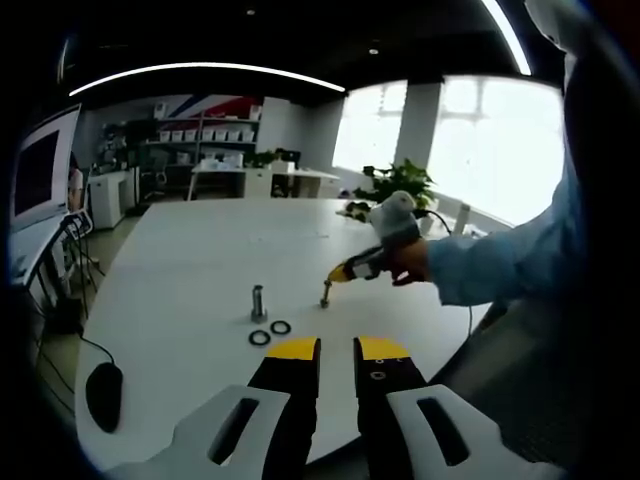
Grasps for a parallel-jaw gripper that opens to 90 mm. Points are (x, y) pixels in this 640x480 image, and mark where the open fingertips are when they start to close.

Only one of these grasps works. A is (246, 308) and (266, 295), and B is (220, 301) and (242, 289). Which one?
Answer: A

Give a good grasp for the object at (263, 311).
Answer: [[249, 311], [266, 294]]

